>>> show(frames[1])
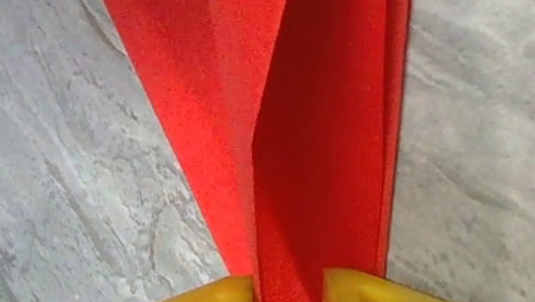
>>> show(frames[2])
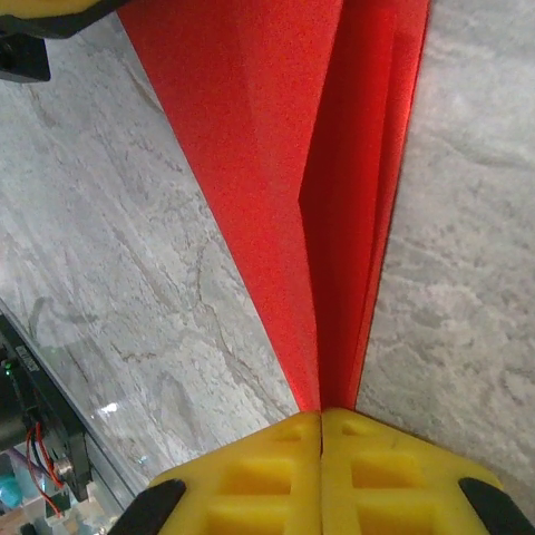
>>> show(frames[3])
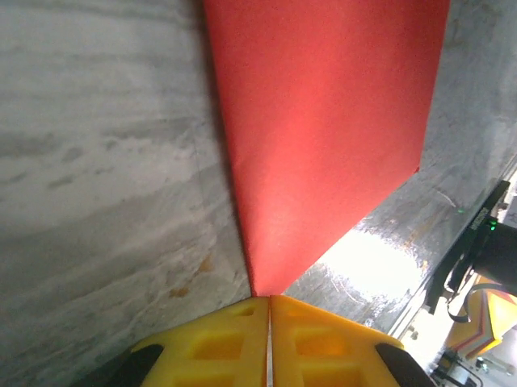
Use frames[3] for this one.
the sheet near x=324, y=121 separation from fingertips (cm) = 5.7
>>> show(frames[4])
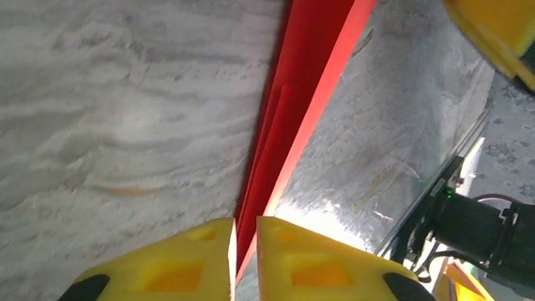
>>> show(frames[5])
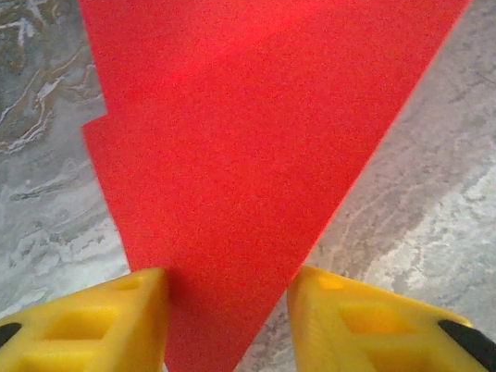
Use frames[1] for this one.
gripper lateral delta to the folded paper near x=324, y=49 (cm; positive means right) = 0.5
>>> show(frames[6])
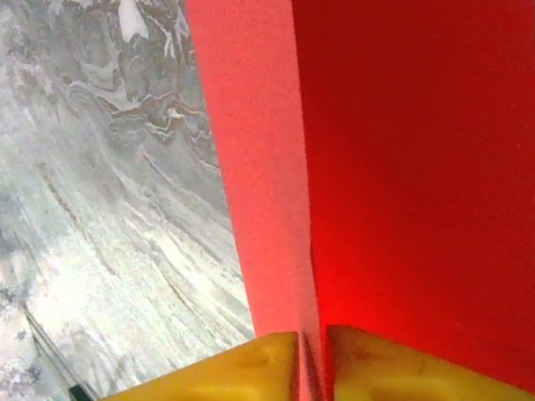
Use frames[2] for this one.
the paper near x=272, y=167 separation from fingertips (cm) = 5.7
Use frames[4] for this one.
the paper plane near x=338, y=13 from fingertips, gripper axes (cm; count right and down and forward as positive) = [3.6, -4.0, 7.2]
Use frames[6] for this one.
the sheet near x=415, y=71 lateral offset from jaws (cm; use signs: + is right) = 1.6
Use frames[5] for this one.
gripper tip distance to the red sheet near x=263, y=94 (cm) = 5.1
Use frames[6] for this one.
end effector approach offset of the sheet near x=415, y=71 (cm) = 1.1
